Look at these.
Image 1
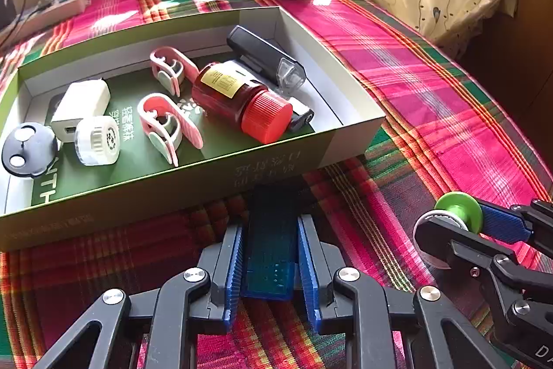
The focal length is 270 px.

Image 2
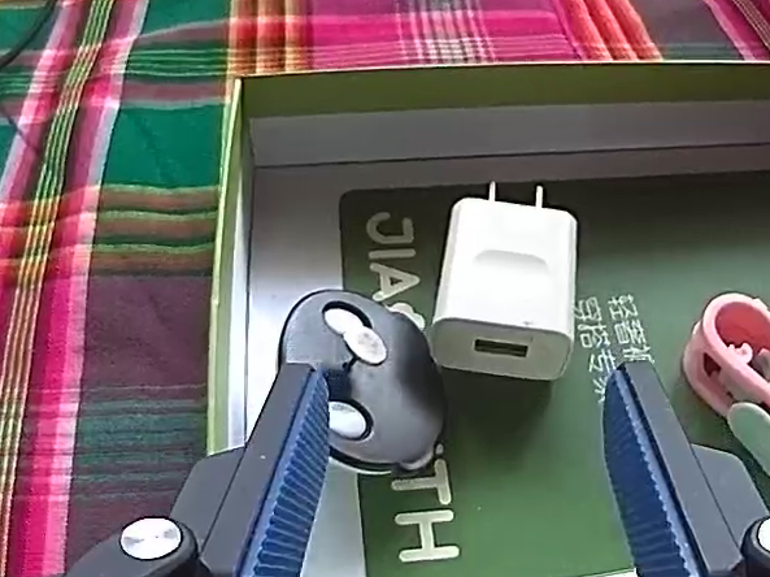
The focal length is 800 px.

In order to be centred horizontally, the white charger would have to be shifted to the left.
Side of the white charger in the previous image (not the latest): left.
